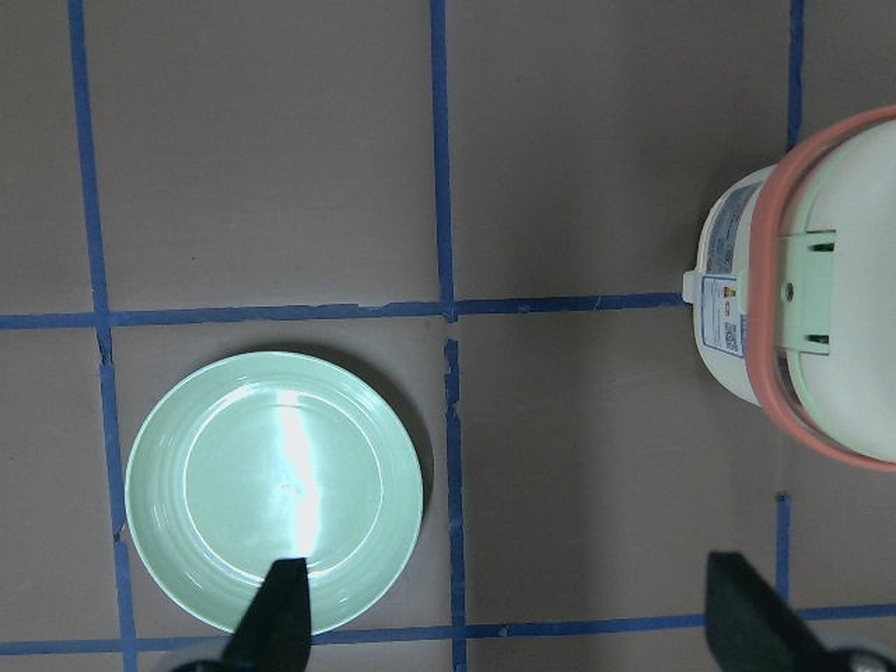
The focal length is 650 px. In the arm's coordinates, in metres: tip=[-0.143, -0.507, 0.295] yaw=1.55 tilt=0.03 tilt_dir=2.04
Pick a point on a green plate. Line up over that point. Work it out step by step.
Green plate: at (275, 490)
Where the gripper would land: (459, 378)
Offset right in the image ≈ -0.134 m
Offset up in the image ≈ -0.079 m
Image right, in the arm's axes = (cos(yaw), sin(yaw)) = (cos(1.55), sin(1.55)) = (0.021, 1.000)
Image up, in the arm's axes = (-sin(yaw), cos(yaw)) = (-1.000, 0.021)
Move = offset right × image right + offset up × image up = -0.134 × (0.021, 1.000) + (-0.079) × (-1.000, 0.021) = (0.076, -0.136) m
Goal = tip + move = (-0.143, -0.507) + (0.076, -0.136) = (-0.067, -0.643) m
Length of the move = √(0.076² + (-0.136)²) = 0.156 m
Lined up to begin with (within 0.02 m)? 0.156 ≥ 0.02, so no
